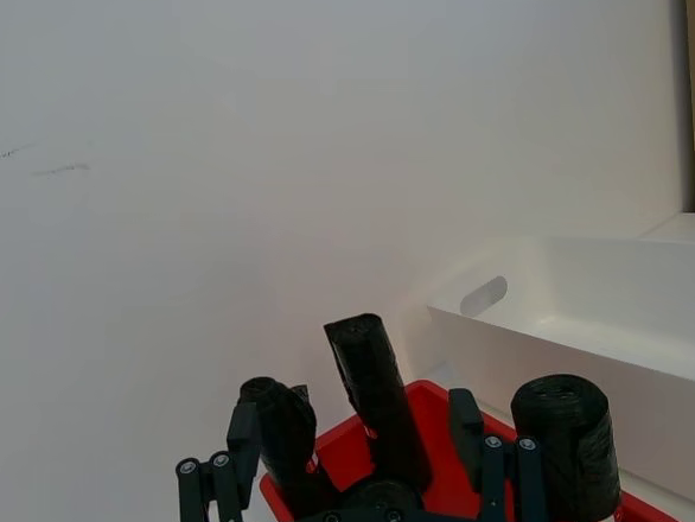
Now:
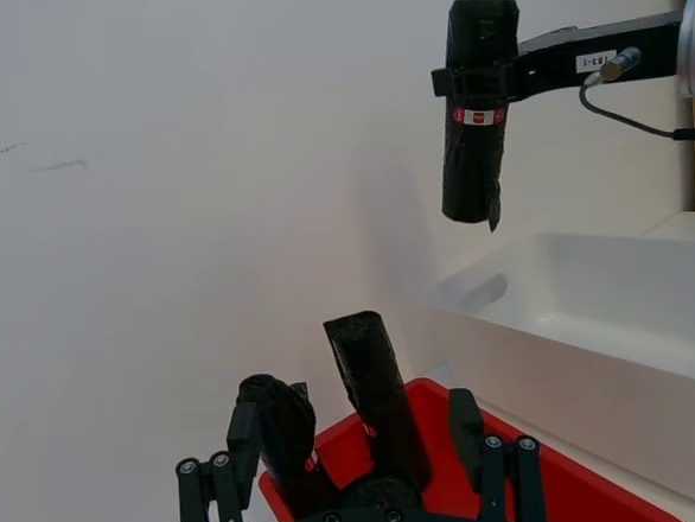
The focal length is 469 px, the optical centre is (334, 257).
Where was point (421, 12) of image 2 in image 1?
[420, 16]
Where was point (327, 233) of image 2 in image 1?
[328, 235]
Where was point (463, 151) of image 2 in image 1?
moved
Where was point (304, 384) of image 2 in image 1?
[304, 387]
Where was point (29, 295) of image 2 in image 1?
[30, 299]
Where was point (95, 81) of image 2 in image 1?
[96, 85]
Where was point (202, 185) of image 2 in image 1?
[202, 188]
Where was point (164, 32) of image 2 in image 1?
[164, 37]
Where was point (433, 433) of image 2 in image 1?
[433, 435]
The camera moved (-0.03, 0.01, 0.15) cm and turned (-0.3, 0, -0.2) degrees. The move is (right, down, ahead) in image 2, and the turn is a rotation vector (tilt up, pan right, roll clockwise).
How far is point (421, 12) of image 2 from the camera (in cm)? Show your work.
Match in image 1: (420, 16)
Lens distortion: small
With the camera's turn undone = (420, 16) rotated by (0.3, 0, 0.2) degrees = (421, 13)
Shift in y = 13 − 12 = 1 px, too small to triangulate
Depth by eye ≈ 51.4 cm
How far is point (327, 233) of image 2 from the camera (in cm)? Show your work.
Match in image 1: (328, 235)
Lens distortion: small
With the camera's turn undone = (328, 235) rotated by (0.3, 0, 0.2) degrees = (328, 233)
Shift in x = 328 − 327 = 1 px, too small to triangulate
Depth by eye ≈ 49.5 cm
